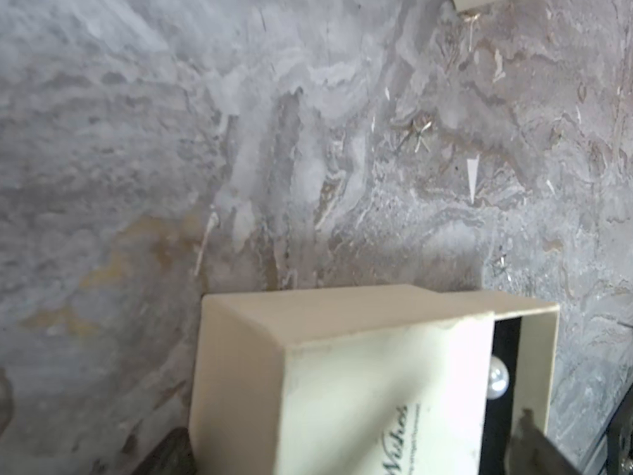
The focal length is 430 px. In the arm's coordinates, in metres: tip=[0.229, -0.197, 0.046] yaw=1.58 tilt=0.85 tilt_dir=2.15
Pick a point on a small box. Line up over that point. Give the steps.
Small box: at (339, 410)
Spot straight below the gripper: (351, 439)
Gap right in the picture ≈ -0.010 m
Gap up in the picture ≈ 0.012 m
Picture right, in the arm's axes = (cos(yaw), sin(yaw)) = (cos(1.58), sin(1.58)) = (-0.009, 1.000)
Picture up, in the arm's axes = (-sin(yaw), cos(yaw)) = (-1.000, -0.009)
Move = gap right × picture right + gap up × picture up = -0.010 × (-0.009, 1.000) + 0.012 × (-1.000, -0.009) = (-0.012, -0.010) m
Goal = tip + move = (0.229, -0.197) + (-0.012, -0.010) = (0.217, -0.207) m
Length of the move = √((-0.012)² + (-0.010)²) = 0.016 m
Lined up before moving (within 0.02 m)? 0.016 < 0.02, so yes
